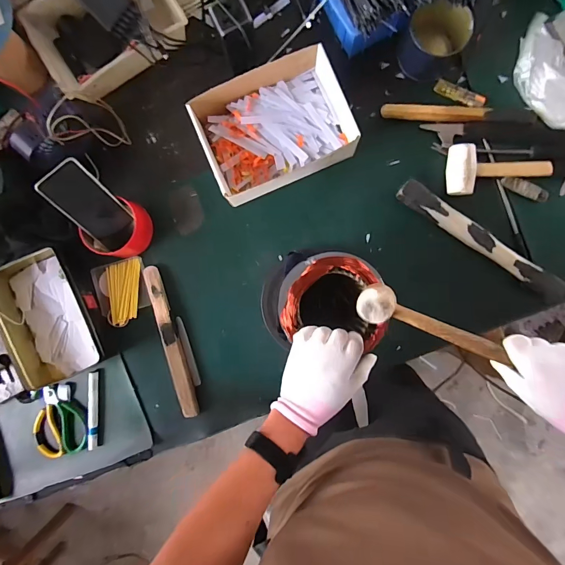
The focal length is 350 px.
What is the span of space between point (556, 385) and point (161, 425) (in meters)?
0.609

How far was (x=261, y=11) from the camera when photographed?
2.109ft

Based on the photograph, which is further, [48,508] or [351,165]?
[48,508]

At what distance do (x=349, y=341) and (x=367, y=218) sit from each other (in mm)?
285

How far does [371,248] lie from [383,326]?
21.1 centimetres

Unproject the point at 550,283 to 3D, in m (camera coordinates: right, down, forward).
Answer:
(0.456, 0.001, 0.597)

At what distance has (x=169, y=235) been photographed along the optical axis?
2.180ft

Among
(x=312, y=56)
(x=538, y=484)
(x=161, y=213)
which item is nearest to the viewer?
(x=312, y=56)

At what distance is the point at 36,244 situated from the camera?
2.003ft

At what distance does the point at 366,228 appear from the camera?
0.644 m

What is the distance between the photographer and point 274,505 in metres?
0.541

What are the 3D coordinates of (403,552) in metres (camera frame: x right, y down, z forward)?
(0.090, 0.202, 0.262)

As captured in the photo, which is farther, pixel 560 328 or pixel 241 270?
pixel 560 328

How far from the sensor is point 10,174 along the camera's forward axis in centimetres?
62.1

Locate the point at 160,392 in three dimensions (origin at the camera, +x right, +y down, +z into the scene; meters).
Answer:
(-0.233, 0.210, 0.672)

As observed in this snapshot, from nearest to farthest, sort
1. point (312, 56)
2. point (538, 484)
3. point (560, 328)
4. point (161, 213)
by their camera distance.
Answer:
point (312, 56) → point (161, 213) → point (560, 328) → point (538, 484)

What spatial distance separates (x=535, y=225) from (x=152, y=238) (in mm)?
699

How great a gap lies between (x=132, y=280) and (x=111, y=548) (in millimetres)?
1440

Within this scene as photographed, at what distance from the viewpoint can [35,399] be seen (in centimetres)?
66.8

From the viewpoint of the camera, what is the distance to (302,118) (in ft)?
2.031

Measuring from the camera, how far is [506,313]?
0.626 m

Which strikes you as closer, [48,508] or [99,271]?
[99,271]

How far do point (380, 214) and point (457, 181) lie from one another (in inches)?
5.37
